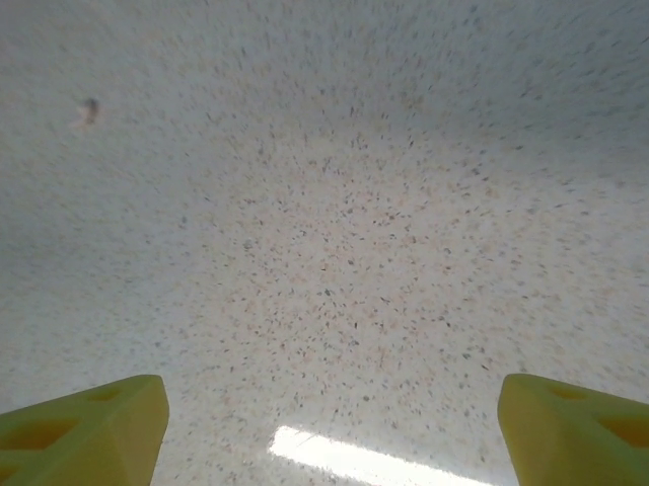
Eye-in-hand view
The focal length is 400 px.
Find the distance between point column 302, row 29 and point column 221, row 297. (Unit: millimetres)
210 millimetres

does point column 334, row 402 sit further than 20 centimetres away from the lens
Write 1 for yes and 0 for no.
1

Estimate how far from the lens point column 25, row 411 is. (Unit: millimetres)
73 millimetres

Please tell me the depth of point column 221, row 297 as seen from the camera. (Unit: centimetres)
30.5 centimetres

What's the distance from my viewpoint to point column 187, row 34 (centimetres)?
33.2 centimetres

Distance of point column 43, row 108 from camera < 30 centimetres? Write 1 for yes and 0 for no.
0

